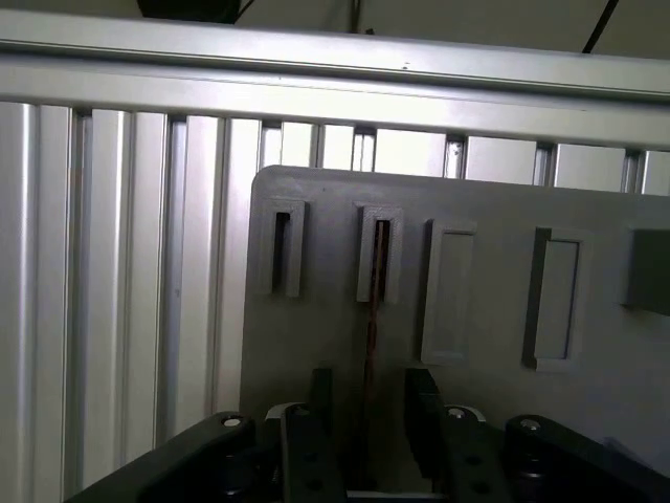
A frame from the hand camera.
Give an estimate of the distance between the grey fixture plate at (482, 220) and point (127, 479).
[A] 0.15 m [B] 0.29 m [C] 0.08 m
[A]
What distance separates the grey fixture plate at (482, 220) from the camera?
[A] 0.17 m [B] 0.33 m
[A]
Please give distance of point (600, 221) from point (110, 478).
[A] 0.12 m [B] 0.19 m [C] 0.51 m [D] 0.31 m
[B]
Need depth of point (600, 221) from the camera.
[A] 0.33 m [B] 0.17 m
[B]
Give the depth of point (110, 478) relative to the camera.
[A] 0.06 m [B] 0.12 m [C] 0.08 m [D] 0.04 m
[C]
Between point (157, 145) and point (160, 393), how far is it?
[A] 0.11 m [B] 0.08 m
[A]
